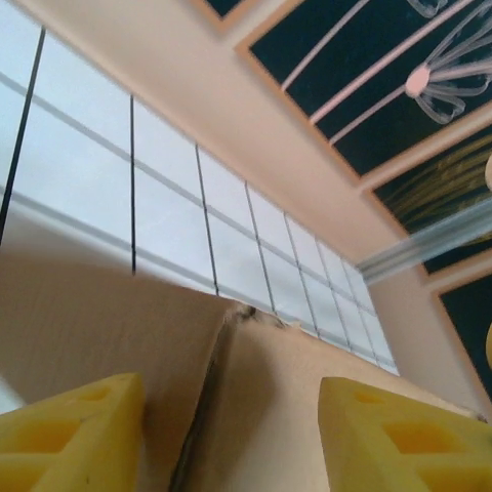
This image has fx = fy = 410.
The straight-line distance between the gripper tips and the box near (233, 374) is 0.5 centimetres.
